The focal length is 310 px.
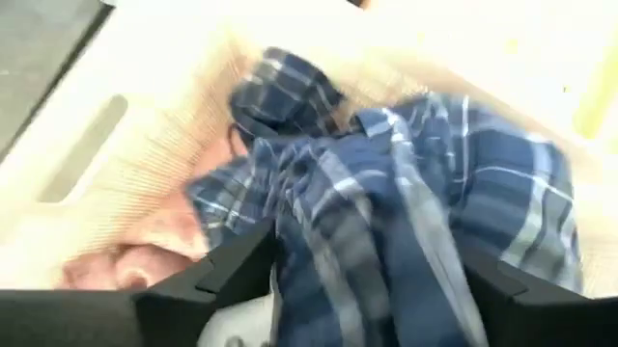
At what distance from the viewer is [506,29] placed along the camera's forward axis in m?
0.416

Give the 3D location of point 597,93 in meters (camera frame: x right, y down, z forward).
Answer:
(0.363, -0.106, 0.393)

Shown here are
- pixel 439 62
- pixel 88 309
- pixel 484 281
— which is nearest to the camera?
pixel 88 309

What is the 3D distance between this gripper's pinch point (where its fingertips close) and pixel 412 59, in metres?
0.113

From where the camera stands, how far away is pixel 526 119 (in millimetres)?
167

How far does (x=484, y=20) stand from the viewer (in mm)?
420

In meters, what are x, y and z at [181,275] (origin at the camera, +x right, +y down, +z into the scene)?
(-0.027, 0.021, 0.065)

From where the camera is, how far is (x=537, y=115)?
0.166 m

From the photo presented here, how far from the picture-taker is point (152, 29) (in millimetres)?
196

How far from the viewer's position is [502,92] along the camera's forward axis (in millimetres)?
166

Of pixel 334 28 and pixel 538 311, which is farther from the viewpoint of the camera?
pixel 334 28

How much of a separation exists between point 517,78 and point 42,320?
19.51 inches

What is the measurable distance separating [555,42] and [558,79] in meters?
0.052

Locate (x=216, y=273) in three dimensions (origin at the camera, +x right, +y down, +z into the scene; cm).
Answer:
(-2.0, 2.0, 6.5)

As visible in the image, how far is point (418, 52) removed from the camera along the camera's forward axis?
0.167 meters

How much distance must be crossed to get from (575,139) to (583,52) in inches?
13.67

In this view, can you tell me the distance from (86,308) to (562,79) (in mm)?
524

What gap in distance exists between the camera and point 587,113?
1.278 ft

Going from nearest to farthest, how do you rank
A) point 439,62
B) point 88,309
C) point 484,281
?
point 88,309, point 484,281, point 439,62

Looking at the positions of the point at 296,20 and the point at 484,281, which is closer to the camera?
the point at 484,281

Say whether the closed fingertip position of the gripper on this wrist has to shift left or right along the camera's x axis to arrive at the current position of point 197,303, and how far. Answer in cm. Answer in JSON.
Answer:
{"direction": "left", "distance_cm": 2.8}

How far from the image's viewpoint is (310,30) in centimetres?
18.1

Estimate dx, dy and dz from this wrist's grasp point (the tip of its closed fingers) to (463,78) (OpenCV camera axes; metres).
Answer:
(0.071, -0.072, 0.058)

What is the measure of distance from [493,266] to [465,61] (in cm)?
41.8

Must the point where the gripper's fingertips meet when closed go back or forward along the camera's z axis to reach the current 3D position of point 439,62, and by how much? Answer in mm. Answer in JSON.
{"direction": "forward", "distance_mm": 57}

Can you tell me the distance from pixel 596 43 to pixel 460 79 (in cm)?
39.3

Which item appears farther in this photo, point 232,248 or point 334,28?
point 334,28
